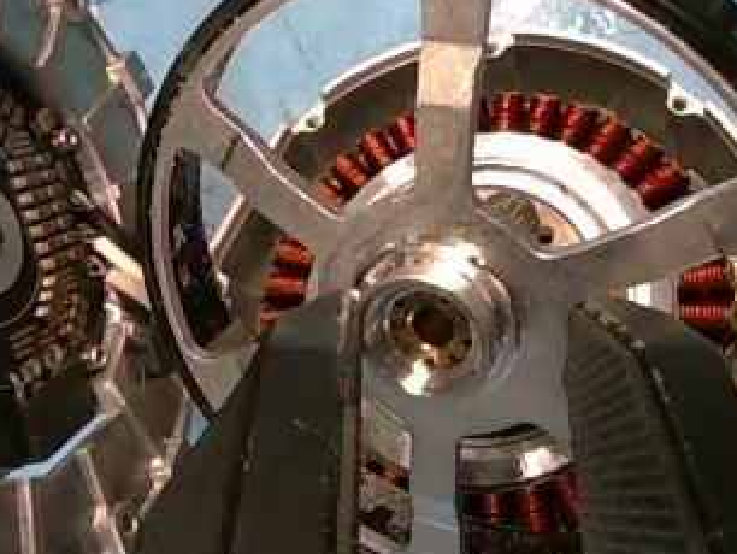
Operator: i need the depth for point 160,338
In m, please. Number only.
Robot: 0.143
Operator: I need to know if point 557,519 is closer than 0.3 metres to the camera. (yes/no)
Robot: yes
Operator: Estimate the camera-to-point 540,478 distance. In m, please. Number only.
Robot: 0.126
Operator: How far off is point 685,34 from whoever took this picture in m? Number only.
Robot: 0.091
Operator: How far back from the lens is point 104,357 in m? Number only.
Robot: 0.136
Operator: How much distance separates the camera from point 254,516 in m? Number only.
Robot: 0.067
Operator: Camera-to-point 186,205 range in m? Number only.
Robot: 0.138
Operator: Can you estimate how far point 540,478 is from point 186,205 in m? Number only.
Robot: 0.062
